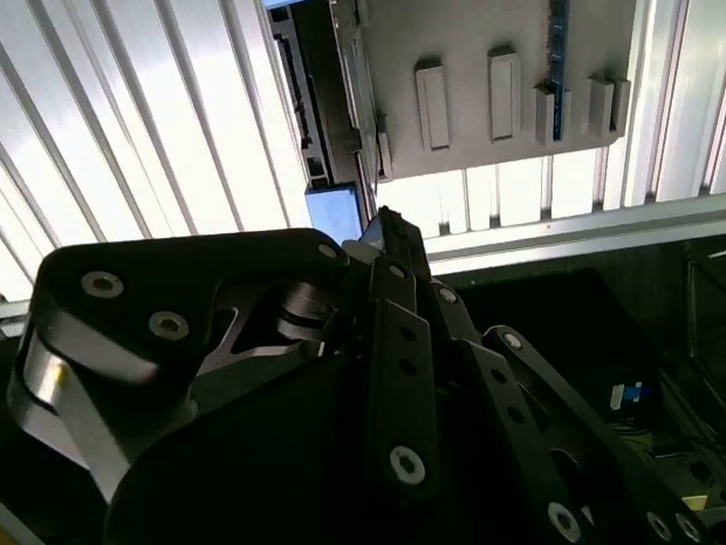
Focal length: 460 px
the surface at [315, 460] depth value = 6.8 cm.
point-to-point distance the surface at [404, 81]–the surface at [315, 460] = 28.0 cm.
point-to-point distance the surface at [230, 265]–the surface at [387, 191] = 27.0 cm.
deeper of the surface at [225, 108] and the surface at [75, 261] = The surface at [225, 108].
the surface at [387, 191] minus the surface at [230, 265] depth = 26.0 cm.
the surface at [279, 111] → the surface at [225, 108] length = 3.8 cm.
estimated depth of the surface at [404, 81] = 30.1 cm.
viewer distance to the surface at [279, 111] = 32.3 cm.
